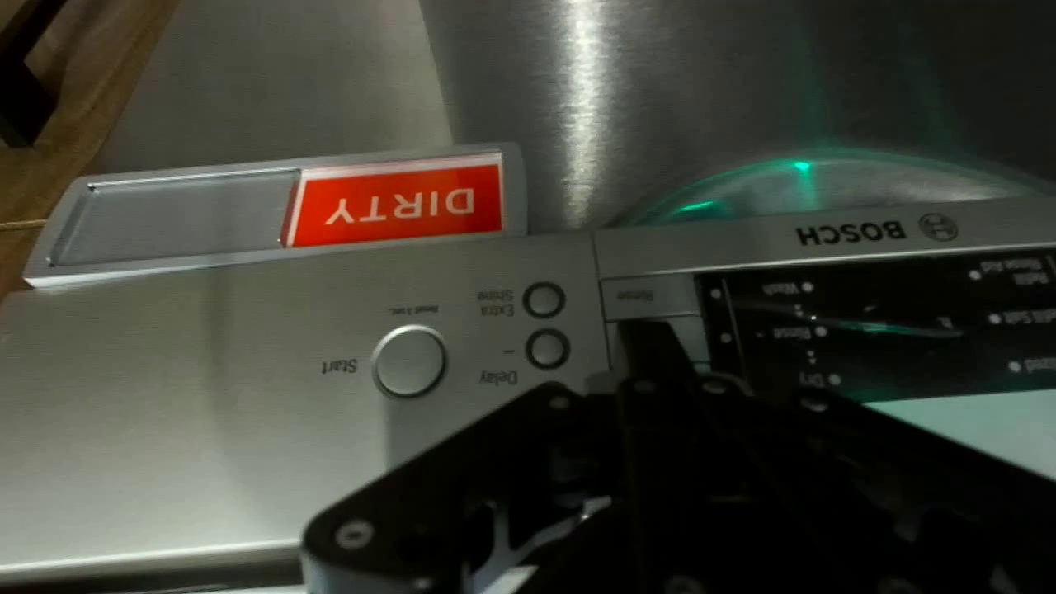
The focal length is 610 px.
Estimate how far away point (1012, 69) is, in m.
0.266
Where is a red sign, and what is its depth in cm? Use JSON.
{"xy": [400, 202], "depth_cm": 22.6}
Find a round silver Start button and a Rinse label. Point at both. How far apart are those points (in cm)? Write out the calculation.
Round silver Start button: pixel (410, 361), depth ~ 18.1 cm
Rinse label: pixel (651, 296), depth ~ 18.7 cm
Gap in the image plane ~ 7.6 cm
Depth gap = 18.7 - 18.1 = 0.6 cm
Total distance = sqrt(gap in the image plane**2 + depth gap**2) = sqrt(7.6**2 + 0.6**2) = 7.6 cm
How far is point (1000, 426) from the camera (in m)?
0.166
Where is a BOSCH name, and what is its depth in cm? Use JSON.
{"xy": [854, 235], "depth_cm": 19.4}
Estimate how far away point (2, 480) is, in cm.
17.4
